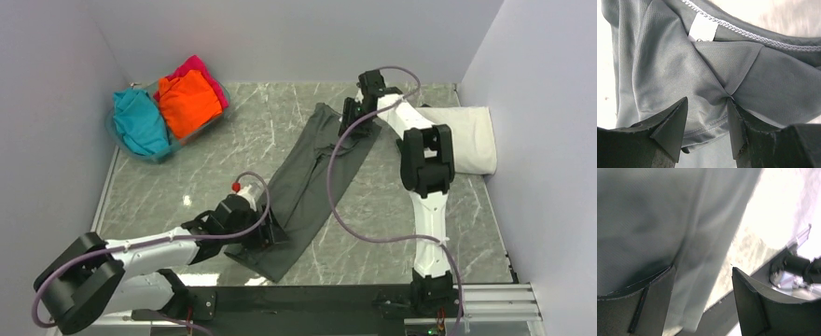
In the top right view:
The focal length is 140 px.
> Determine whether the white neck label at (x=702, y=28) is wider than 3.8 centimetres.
nope
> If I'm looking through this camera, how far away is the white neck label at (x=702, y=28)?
4.9 inches
